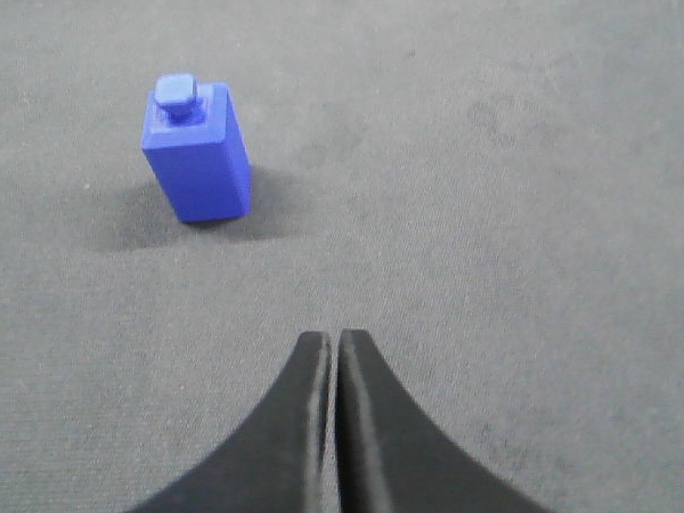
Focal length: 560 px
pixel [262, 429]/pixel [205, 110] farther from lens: Pixel [205, 110]
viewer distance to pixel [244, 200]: 34.2 cm
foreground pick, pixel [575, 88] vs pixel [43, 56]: Pixel [575, 88]
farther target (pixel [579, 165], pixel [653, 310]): Pixel [579, 165]
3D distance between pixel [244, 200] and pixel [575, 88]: 24.1 cm
